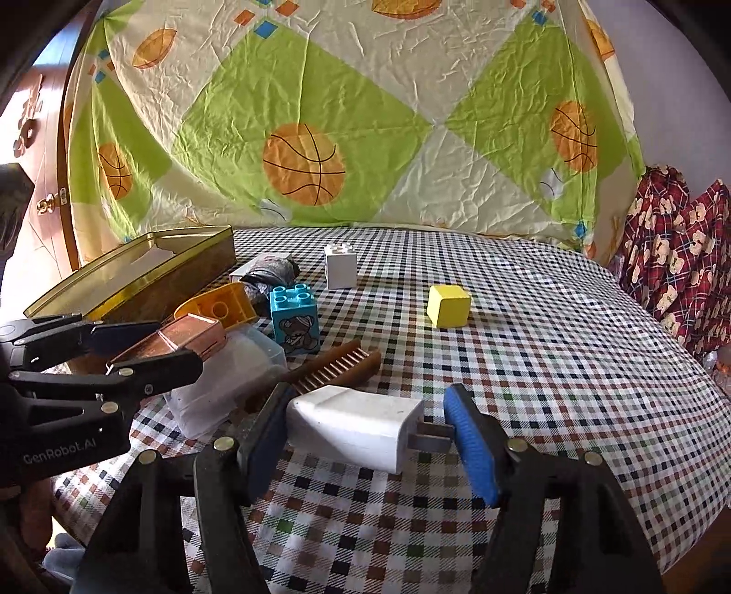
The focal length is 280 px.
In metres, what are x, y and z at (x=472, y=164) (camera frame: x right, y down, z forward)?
(0.187, -0.272, 0.430)

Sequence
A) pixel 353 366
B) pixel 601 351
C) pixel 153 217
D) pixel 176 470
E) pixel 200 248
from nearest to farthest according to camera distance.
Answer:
pixel 176 470, pixel 353 366, pixel 601 351, pixel 200 248, pixel 153 217

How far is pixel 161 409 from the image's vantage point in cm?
13.5

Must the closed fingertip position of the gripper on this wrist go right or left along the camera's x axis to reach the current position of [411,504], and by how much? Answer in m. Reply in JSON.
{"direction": "right", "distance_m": 0.018}

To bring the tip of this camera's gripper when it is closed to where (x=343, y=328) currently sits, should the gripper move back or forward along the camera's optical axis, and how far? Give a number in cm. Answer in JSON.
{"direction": "forward", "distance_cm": 9.8}

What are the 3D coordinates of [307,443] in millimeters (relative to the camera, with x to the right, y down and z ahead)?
(-24, 50, 98)

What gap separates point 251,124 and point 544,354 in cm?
56.0

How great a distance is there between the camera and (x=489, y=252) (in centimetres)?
41.4

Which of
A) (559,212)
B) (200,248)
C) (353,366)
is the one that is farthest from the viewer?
(559,212)

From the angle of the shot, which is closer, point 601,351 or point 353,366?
point 353,366

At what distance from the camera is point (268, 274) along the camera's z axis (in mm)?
214

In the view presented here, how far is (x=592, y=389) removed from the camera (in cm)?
16.0

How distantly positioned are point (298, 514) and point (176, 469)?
0.200ft

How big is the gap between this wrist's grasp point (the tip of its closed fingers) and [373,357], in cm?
4.7

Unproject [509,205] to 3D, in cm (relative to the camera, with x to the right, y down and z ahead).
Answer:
(26.9, -20.9, 46.1)

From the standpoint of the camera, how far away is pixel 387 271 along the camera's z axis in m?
0.336

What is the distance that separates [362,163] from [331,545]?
1.654 ft

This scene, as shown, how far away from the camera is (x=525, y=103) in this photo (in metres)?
0.354

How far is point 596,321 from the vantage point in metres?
0.247

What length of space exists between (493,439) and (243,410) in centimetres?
12.0

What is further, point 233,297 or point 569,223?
point 569,223

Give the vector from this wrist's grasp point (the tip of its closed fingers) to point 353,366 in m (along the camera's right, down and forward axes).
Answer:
(-0.010, -0.006, 0.038)

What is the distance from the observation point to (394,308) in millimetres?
260

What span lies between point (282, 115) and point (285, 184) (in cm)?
13.5

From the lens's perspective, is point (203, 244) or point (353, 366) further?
point (203, 244)

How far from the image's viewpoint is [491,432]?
7.9 centimetres

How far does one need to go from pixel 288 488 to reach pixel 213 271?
284 millimetres
